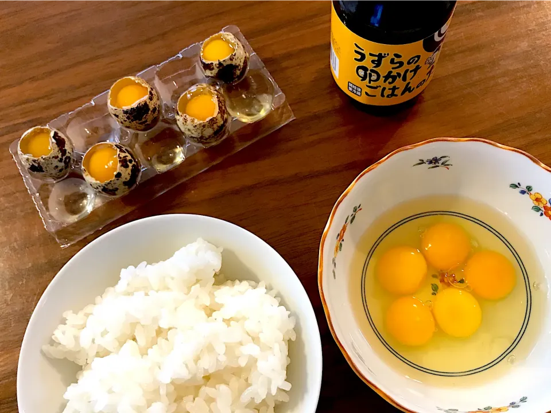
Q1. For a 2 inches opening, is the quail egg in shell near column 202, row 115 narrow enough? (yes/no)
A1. yes

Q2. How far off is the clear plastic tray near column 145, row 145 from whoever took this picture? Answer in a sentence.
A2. The depth of the clear plastic tray near column 145, row 145 is 14.4 inches.

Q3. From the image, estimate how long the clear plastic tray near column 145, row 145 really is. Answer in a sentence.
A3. At full length, the clear plastic tray near column 145, row 145 measures close to 5.6 inches.

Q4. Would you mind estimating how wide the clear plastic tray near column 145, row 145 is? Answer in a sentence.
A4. Measured across, the clear plastic tray near column 145, row 145 comes to 2.4 inches.

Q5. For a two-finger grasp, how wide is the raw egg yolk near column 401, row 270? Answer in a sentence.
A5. Width-wise, the raw egg yolk near column 401, row 270 comes in at 1.0 inches.

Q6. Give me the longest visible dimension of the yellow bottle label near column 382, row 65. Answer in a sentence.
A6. The longest side of the yellow bottle label near column 382, row 65 is approximately 1.9 inches.

